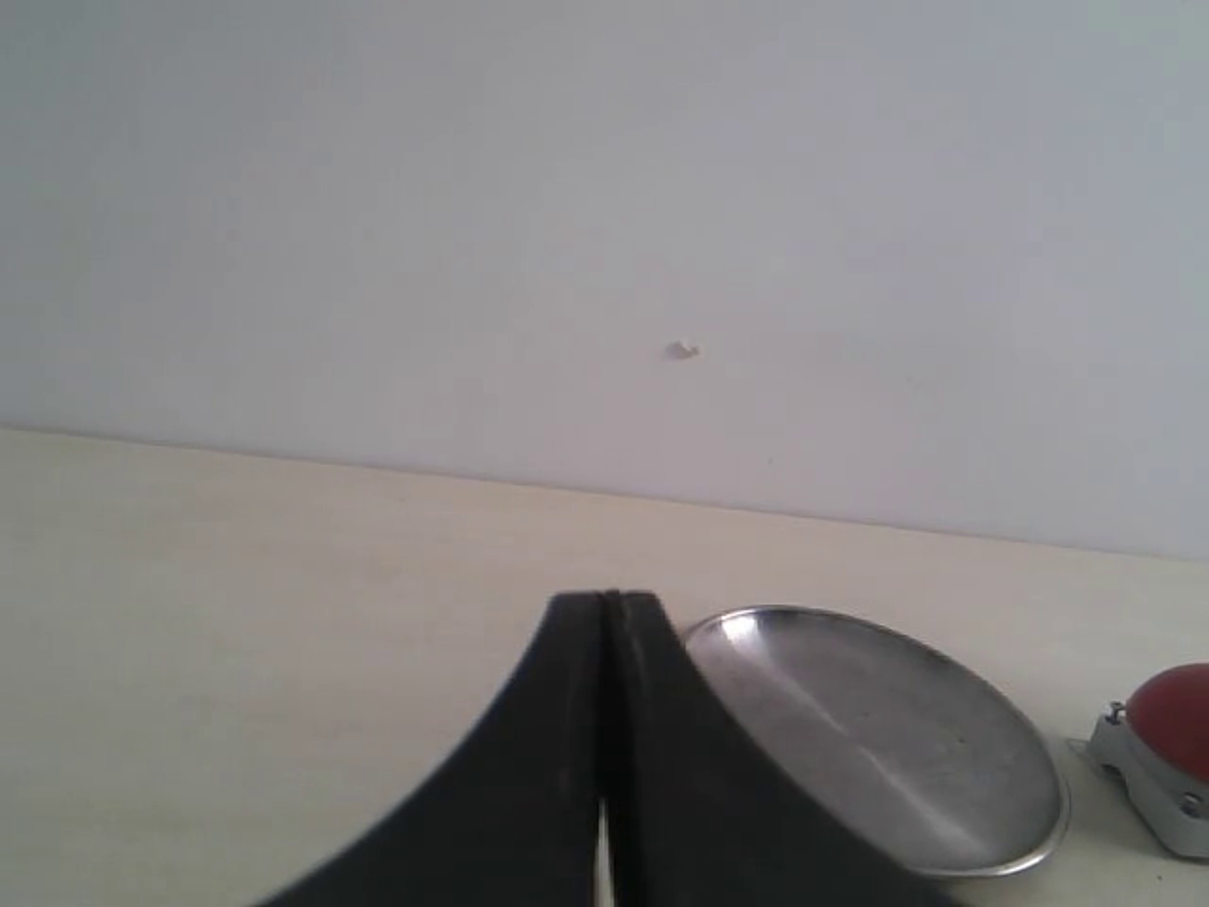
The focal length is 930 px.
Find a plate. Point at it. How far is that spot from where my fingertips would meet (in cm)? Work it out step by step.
Where the fingertips would meet: at (613, 659), depth ≈ 12.0 cm
Plate: at (888, 726), depth ≈ 49.8 cm
Forward = object depth - fingertip depth = 49.8 - 12.0 = 37.8 cm
Right of the fingertips ≈ 15.1 cm
Down from the fingertips ≈ 13.6 cm
Total distance = √(forward² + right² + down²) = √(37.8² + 15.1² + 13.6²) = 42.9 cm
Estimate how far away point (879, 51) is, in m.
0.64
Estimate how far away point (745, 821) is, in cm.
6.9
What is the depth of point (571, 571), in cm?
60.8
